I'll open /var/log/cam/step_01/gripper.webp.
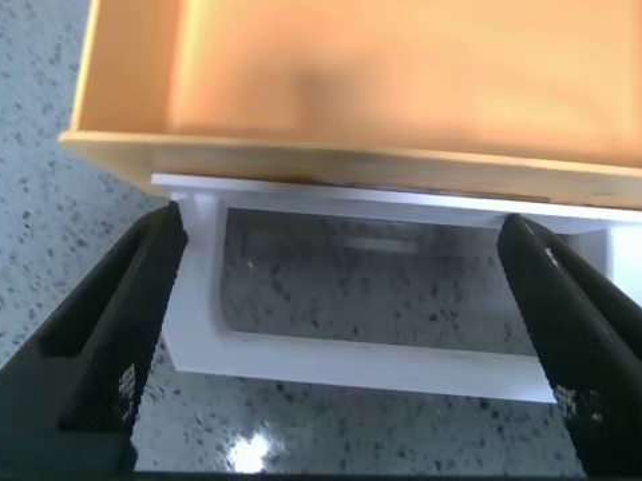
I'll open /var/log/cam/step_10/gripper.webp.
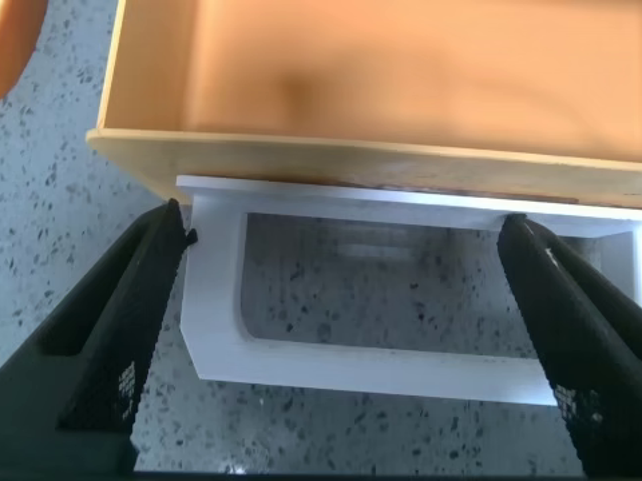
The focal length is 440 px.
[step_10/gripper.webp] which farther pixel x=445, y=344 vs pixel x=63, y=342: pixel x=445, y=344
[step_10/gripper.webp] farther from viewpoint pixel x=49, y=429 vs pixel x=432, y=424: pixel x=432, y=424
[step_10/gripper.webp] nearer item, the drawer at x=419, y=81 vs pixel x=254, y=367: pixel x=254, y=367
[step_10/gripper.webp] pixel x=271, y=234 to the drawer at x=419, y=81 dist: 3.0in
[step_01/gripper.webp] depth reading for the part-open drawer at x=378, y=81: 5.9in
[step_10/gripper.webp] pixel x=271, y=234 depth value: 6.7in
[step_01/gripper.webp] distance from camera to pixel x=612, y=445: 3.1in
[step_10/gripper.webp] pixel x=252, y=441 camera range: 6.2in
